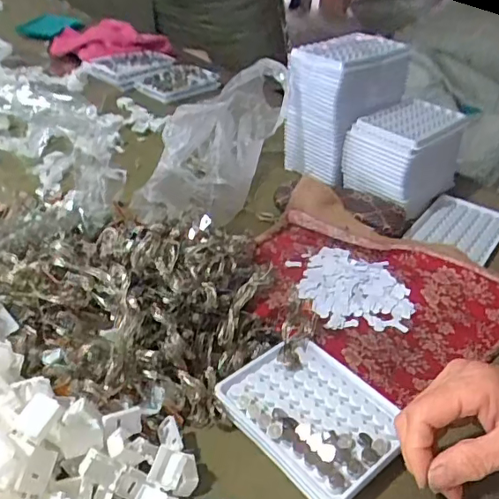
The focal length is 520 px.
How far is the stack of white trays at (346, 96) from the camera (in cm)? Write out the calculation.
Opposite edges: (336, 37), (336, 185)
Real size ≈ 19.6 cm
Size in pixels = 185 − 37 = 148 px
Distance from the camera = focal length × real size / size in pixels = 520 × 19.6 / 148 = 68.9 cm
